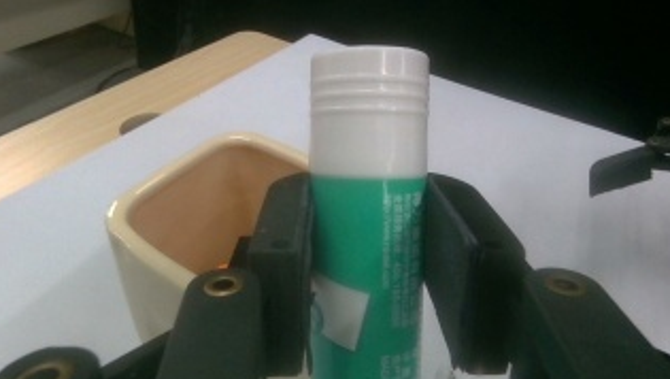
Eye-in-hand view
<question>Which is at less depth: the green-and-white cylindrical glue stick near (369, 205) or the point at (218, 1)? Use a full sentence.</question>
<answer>Comparing how far the green-and-white cylindrical glue stick near (369, 205) and the point at (218, 1) are from the camera, the nearer is the green-and-white cylindrical glue stick near (369, 205).</answer>
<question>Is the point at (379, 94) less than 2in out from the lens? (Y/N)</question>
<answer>N</answer>
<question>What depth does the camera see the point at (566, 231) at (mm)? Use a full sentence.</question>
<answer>The point at (566, 231) lies at roughly 348mm from the camera.</answer>
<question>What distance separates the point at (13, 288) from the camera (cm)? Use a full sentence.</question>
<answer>The point at (13, 288) is at a depth of 25.9cm.</answer>
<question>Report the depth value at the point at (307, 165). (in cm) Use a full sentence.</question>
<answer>The estimated depth of the point at (307, 165) from the camera is 19.8cm.</answer>
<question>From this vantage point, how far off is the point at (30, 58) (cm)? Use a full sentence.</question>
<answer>The point at (30, 58) appears at a camera distance of 179.4cm.</answer>
